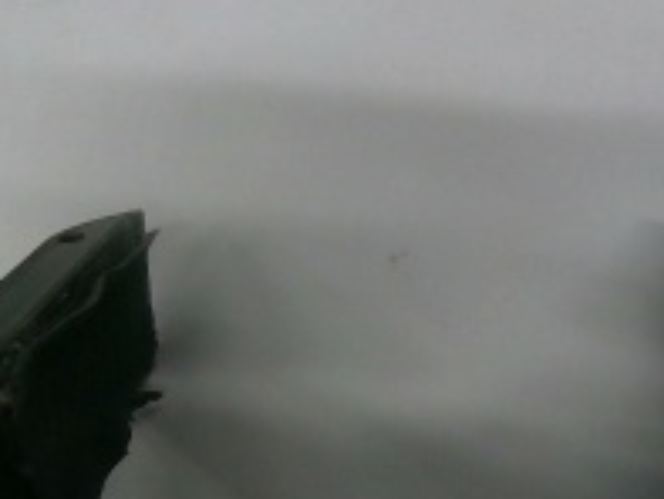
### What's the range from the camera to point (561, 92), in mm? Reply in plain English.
Measured from the camera, point (561, 92) is 123mm away.

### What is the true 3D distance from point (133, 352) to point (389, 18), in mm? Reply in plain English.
The Euclidean distance from point (133, 352) to point (389, 18) measures 76mm.

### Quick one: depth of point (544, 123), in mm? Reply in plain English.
Point (544, 123) is at a depth of 120mm.

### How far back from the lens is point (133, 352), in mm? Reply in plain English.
The z-distance from the camera to point (133, 352) is 87mm.

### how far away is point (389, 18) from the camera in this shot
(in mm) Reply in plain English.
Point (389, 18) sits 129mm from the camera.

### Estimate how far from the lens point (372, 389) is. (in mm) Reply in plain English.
Measured from the camera, point (372, 389) is 103mm away.

